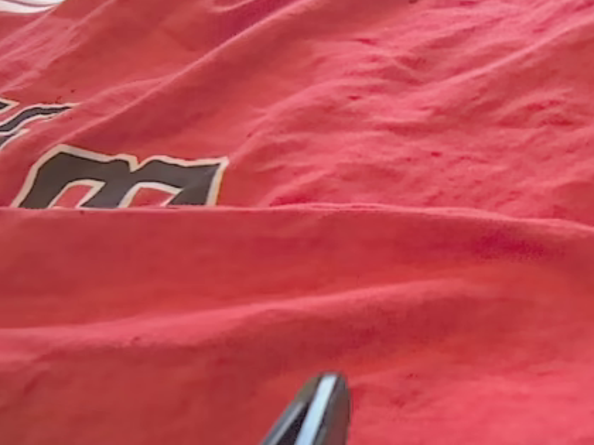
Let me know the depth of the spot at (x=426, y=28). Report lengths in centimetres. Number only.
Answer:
24.7
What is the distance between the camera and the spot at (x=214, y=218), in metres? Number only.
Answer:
0.195
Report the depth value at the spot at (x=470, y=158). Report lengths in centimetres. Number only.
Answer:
19.3
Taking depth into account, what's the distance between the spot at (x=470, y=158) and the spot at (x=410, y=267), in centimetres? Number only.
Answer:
4.7
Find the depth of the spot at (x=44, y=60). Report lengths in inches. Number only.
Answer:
12.5
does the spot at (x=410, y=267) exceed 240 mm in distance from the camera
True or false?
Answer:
false
